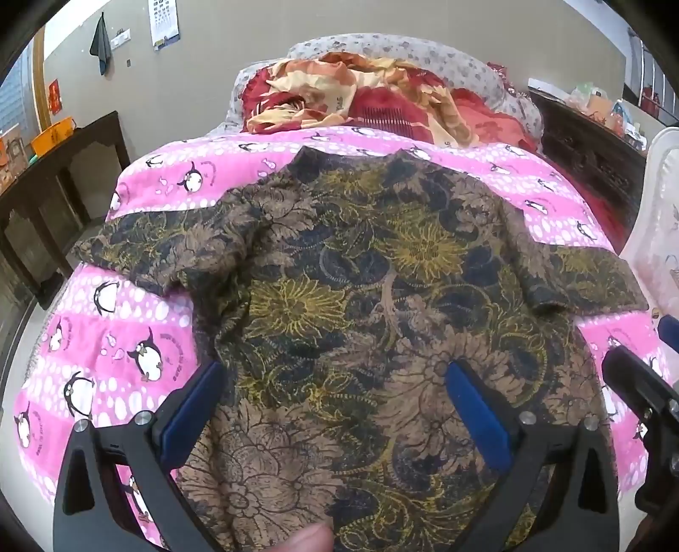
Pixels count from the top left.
| measured distance the point at [276, 204] to the shirt located at [361, 276] | 14.5 cm |
| the point at [337, 366] to the point at [324, 123] straight line | 48.3 cm |
| distance from camera to the point at [520, 285] | 25.1 cm |
